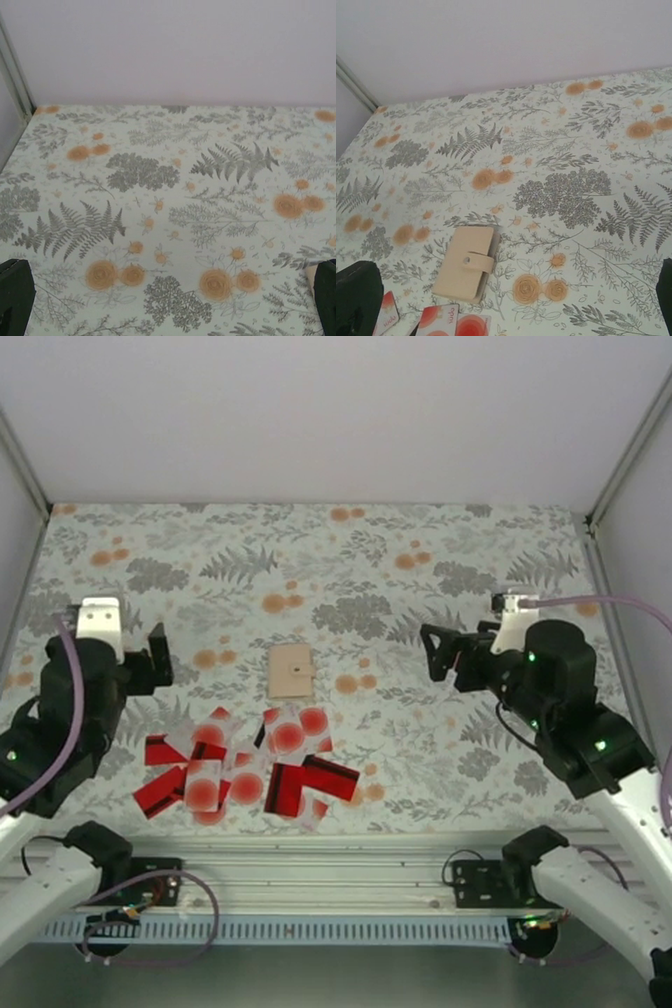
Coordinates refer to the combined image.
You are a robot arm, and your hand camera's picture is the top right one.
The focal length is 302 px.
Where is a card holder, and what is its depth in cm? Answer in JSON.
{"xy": [467, 272], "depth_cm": 42.1}
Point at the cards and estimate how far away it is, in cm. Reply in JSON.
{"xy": [442, 318], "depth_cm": 40.7}
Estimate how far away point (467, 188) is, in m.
0.547
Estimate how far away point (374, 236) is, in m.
0.556
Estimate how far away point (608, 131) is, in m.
0.511
